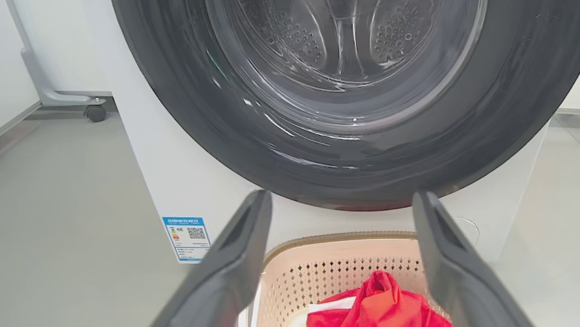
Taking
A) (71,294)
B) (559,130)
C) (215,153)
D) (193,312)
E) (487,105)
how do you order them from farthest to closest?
(559,130) > (71,294) > (215,153) > (487,105) > (193,312)

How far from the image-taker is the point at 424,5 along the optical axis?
0.384m

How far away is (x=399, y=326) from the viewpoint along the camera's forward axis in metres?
0.376

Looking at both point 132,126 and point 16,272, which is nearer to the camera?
point 132,126

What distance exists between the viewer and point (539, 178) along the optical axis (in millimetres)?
794

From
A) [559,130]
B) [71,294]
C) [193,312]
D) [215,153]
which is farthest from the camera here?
[559,130]

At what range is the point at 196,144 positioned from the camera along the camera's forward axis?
0.497 metres

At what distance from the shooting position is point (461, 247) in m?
0.075

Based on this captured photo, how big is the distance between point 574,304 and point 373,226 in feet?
1.204

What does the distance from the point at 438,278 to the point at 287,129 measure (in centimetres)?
37.4

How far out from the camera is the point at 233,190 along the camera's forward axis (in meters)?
0.533

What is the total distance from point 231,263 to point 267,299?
0.422 meters

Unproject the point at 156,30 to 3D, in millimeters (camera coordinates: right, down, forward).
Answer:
(-139, -141, 403)

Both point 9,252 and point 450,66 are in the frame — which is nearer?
point 450,66

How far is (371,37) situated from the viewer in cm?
42.9

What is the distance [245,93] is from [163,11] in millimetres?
118

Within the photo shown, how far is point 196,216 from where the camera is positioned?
1.873 ft

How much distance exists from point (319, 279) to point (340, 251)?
0.190ft

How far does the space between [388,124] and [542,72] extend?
0.574ft

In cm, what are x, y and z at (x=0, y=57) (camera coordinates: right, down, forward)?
(-72.0, -26.6, 99.1)

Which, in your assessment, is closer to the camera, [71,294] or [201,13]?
[201,13]

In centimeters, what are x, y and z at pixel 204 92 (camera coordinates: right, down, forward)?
(-9.6, -8.1, 43.4)

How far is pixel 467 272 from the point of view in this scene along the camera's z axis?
2.67 inches
